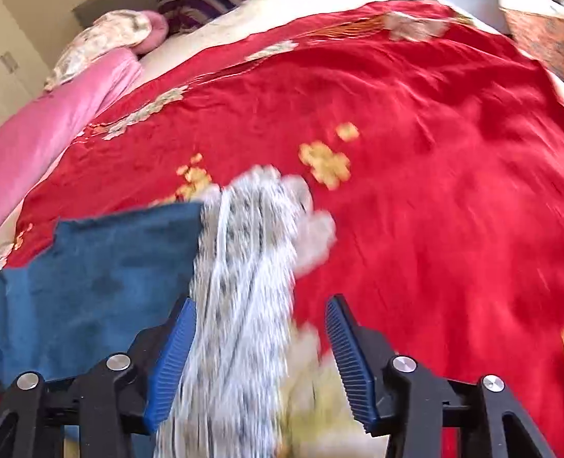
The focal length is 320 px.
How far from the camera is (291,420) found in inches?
5.53

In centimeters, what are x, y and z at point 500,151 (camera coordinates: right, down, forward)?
(16.8, -5.8, 19.6)

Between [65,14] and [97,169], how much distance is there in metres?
2.649

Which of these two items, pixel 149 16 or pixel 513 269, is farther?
pixel 149 16

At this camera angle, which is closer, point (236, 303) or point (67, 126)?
point (236, 303)

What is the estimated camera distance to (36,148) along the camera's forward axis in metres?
0.701

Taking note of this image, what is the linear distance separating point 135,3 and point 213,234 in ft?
7.628

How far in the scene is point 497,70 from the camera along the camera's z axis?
8.71 inches

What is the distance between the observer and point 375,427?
0.064 meters

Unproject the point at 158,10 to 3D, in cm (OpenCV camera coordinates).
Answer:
(-67.1, -123.4, 137.8)

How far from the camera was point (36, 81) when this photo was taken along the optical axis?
6.718ft

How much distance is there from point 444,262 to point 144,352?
0.512 ft

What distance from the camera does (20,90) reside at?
1.888 meters

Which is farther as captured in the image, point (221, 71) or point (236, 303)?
point (221, 71)

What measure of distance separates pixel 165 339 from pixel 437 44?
1.198 ft

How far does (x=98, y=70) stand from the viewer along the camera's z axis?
2.843 ft

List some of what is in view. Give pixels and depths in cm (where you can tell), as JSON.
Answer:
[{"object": "patterned band", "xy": [243, 309]}, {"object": "pants", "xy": [87, 278], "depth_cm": 25.8}, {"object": "pink pillow", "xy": [20, 166], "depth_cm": 66.6}, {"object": "patterned basket", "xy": [562, 36]}]

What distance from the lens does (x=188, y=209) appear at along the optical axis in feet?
0.833
